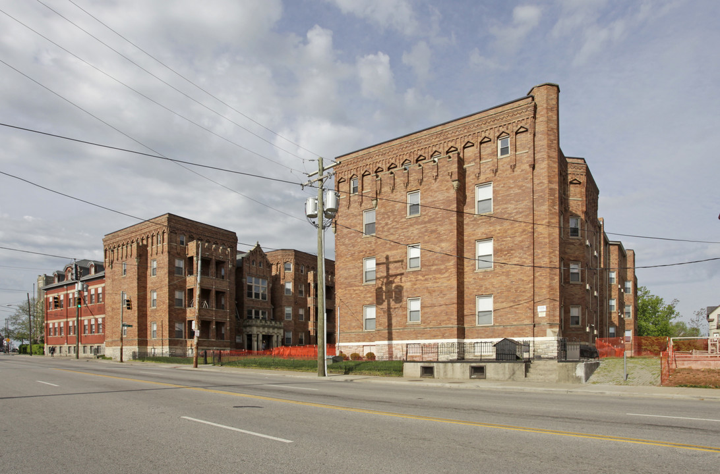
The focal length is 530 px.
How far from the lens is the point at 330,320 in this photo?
222 ft

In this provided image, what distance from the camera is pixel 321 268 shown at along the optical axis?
89.3 ft

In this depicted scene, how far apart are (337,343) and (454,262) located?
10698 mm

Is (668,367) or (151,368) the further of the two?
(151,368)

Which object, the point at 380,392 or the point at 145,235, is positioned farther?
the point at 145,235

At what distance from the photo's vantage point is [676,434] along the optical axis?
942 centimetres

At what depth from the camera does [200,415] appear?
11.7m

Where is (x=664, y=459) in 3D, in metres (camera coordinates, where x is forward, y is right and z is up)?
(7.36, 4.24, -3.10)

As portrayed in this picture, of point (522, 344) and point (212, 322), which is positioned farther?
point (212, 322)

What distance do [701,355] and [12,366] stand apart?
43.0 m

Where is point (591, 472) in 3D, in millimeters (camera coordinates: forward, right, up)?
(6691, 2928, -2978)

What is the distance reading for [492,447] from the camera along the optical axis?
812 centimetres

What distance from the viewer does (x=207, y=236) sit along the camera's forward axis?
192 feet

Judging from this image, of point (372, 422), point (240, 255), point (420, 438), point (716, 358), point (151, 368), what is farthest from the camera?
point (240, 255)

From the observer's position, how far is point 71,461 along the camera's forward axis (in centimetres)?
759

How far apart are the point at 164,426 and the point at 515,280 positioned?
924 inches

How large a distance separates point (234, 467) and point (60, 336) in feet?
256

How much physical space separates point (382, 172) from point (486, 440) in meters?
28.4

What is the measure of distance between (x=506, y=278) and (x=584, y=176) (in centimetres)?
992

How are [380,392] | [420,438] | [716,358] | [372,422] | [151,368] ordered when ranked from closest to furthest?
[420,438]
[372,422]
[380,392]
[716,358]
[151,368]

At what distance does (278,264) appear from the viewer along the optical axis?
68.9 meters

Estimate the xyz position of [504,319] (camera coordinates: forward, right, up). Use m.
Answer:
(30.17, 8.21, -4.71)

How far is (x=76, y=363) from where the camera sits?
4528 centimetres
